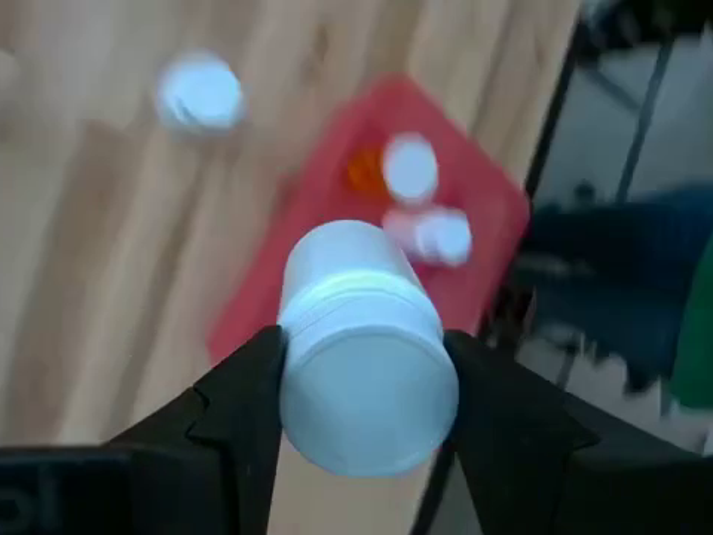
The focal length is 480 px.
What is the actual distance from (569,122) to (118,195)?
6.069ft

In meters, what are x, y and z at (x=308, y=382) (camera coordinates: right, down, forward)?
(-0.009, 0.021, 0.088)

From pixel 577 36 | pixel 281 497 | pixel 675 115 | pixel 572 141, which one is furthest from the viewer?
pixel 675 115

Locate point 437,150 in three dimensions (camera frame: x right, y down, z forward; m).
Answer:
(0.067, -0.098, 0.410)

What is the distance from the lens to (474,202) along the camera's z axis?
0.473m

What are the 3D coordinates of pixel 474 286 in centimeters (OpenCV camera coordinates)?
(10.2, 1.6, 42.6)

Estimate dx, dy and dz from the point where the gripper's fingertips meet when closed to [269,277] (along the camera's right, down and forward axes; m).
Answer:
(-0.072, -0.013, 0.264)

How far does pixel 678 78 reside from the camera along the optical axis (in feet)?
7.112

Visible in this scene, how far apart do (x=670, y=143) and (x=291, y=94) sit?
237.7 centimetres

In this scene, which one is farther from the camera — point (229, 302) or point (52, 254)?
point (229, 302)

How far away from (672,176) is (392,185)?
2382mm

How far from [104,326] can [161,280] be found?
49 mm

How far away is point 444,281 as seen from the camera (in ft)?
1.487

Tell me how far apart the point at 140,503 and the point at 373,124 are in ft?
1.302

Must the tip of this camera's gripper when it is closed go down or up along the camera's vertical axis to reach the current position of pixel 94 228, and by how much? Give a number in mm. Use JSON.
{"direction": "up", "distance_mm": 46}

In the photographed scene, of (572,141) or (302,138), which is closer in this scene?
(302,138)

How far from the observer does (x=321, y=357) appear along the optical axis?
8.7cm

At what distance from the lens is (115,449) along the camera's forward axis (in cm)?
3.4

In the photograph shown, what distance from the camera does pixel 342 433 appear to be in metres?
0.093

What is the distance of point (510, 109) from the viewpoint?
0.493 metres

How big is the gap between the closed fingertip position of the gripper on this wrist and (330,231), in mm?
43

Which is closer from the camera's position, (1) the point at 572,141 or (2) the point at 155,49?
(2) the point at 155,49

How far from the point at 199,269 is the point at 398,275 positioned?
0.274m

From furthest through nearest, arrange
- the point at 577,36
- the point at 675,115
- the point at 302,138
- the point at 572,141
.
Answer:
1. the point at 675,115
2. the point at 572,141
3. the point at 577,36
4. the point at 302,138

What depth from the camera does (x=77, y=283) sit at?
30.8 centimetres

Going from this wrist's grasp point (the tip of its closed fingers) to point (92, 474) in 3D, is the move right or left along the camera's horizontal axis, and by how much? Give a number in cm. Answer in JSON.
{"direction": "left", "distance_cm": 2.2}

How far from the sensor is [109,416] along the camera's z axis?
33.0 cm
